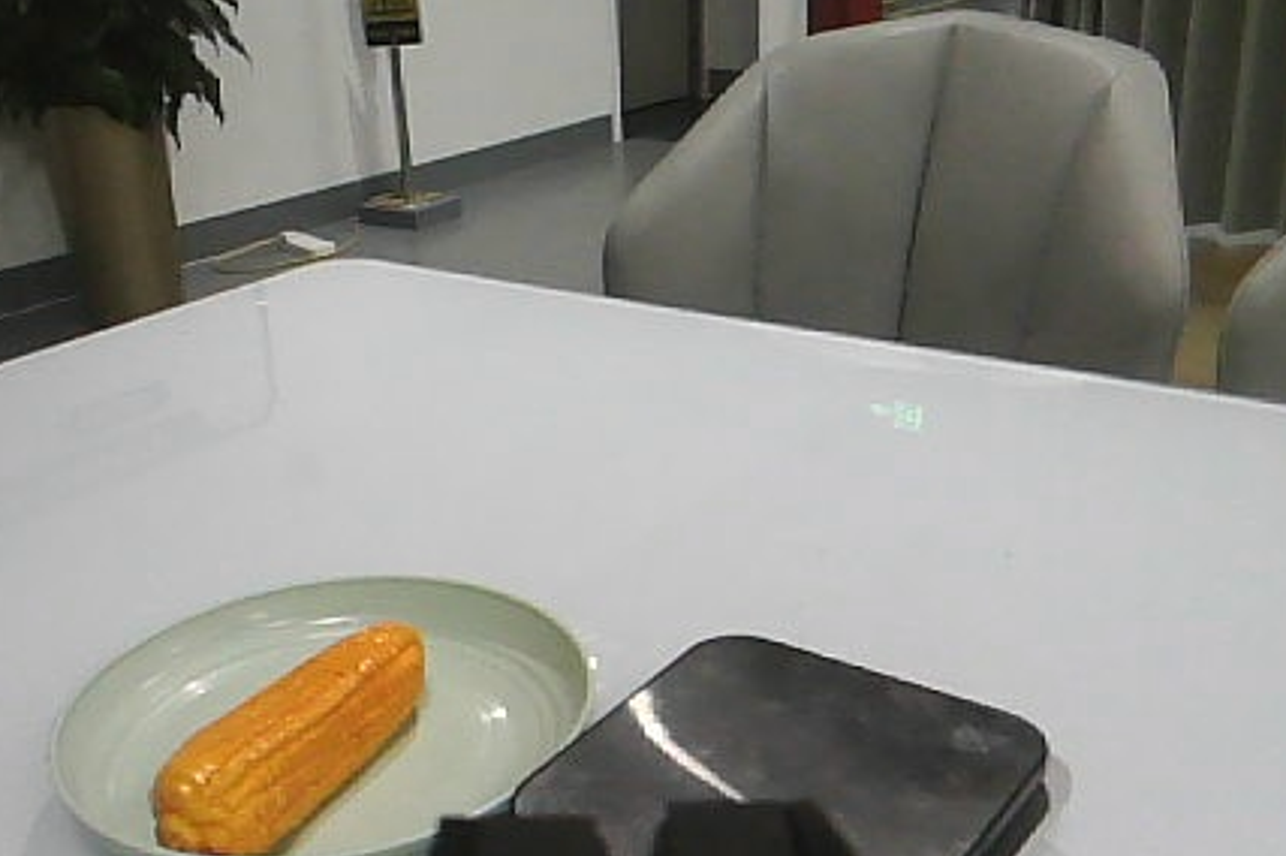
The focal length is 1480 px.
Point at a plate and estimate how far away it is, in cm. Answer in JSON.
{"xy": [507, 682], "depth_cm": 59.2}
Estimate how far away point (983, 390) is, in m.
0.891
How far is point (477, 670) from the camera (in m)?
0.603
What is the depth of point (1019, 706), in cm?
57.3
